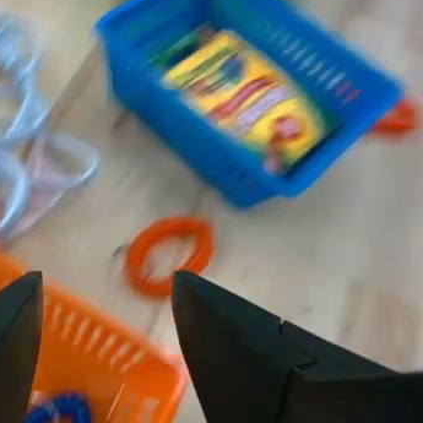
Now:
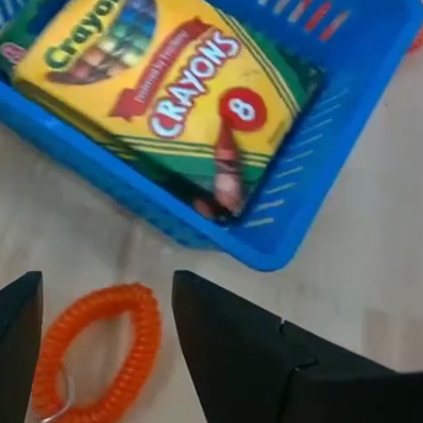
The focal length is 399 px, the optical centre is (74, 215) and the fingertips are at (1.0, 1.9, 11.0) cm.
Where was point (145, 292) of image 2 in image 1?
[207, 227]
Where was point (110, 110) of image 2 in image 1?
[210, 112]
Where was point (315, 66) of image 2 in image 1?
[337, 118]
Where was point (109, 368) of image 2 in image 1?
[176, 263]
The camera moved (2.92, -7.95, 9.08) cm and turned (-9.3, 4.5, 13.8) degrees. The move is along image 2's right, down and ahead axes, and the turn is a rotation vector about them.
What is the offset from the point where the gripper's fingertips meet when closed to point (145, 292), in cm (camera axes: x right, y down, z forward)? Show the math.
Same point in image 1: (207, 227)
Lens distortion: small
With the camera's turn undone = (207, 227) rotated by (9.3, -4.5, -13.8) degrees = (166, 135)
Shift in y = 135 - 292 = -157 px
Pixels from centre = 135 - 215 = -80 px
Depth = (focal length · move down - pixels from centre · move ahead) / shift = (399 · (-7.95) - (-80) · 9.08) / (-157) = (-3172.05 - (-726.4)) / (-157) = -2445.65 / (-157) = 15.6 cm
Right of the camera = (x - centre x) · depth / focal length = (145 - 74) · 15.6 / 399 = 2.8 cm
Down from the camera = (y - centre y) · depth / focal length = (292 - 215) · 15.6 / 399 = 3.0 cm
Offset = (right, down, depth) - fingertips = (2.8, 3.0, 15.6) - (1.0, 1.9, 11.0) = (1.8, 1.1, 4.6) cm
Would the fingertips close on that exact spot? no
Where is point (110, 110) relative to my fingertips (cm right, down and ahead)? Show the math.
Same point in image 1: (210, 112)
Lens distortion: small
With the camera's turn undone = (210, 112) rotated by (9.3, -4.5, -13.8) degrees = (146, 15)
Shift in y = 15 - 110 = -95 px
Pixels from centre = 15 - 215 = -200 px
Depth = (focal length · move down - pixels from centre · move ahead) / shift = (399 · (-7.95) - (-200) · 9.08) / (-95) = (-3172.05 - (-1816)) / (-95) = -1356.05 / (-95) = 14.3 cm
Right of the camera = (x - centre x) · depth / focal length = (110 - 74) · 14.3 / 399 = 1.3 cm
Down from the camera = (y - centre y) · depth / focal length = (110 - 215) · 14.3 / 399 = -3.8 cm
Offset = (right, down, depth) - fingertips = (1.3, -3.8, 14.3) - (1.0, 1.9, 11.0) = (0.3, -5.7, 3.3) cm
Would the fingertips close on that exact spot? no
